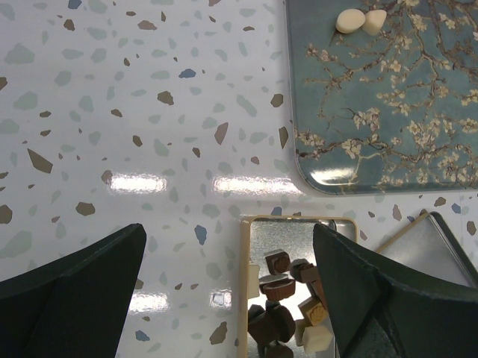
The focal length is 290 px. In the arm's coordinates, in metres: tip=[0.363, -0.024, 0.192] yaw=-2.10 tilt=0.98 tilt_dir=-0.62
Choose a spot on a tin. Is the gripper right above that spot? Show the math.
Tin: pixel (282, 236)
Where the gripper would land: (210, 225)
Error right in the picture ≈ 0.081 m
Error up in the picture ≈ -0.013 m
Picture right, in the arm's axes = (cos(yaw), sin(yaw)) = (cos(-2.10), sin(-2.10)) = (-0.505, -0.863)
Picture up, in the arm's axes = (-sin(yaw), cos(yaw)) = (0.863, -0.505)
Move = error right × picture right + error up × picture up = 0.081 × (-0.505, -0.863) + (-0.013) × (0.863, -0.505) = (-0.052, -0.063) m
Target = tip + move = (0.363, -0.024) + (-0.052, -0.063) = (0.311, -0.087) m
Distance to move = √((-0.052)² + (-0.063)²) = 0.082 m
Lined up (within 0.02 m)? 0.082 ≥ 0.02, so no
